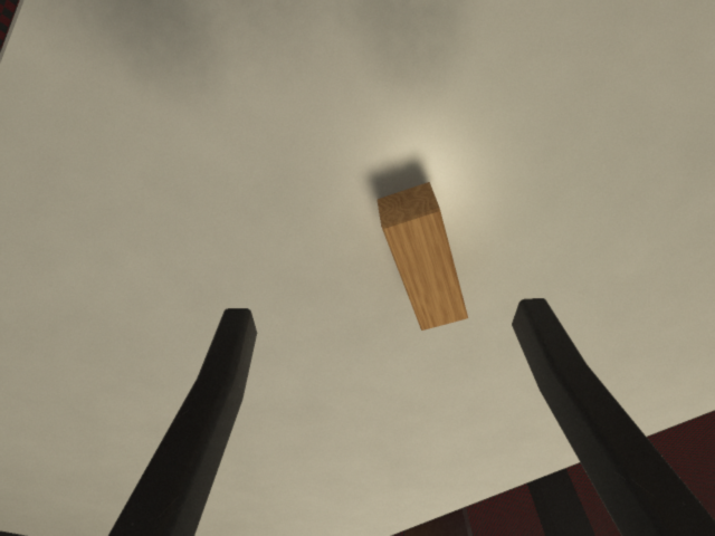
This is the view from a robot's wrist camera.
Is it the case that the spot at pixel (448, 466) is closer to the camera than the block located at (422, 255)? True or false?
False.

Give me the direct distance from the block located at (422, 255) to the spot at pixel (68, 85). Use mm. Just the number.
189

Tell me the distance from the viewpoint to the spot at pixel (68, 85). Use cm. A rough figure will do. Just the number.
18

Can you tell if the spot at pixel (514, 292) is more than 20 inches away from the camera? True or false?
False.

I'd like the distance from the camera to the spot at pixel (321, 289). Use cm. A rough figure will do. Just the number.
27

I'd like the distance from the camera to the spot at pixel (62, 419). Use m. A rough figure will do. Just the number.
0.36

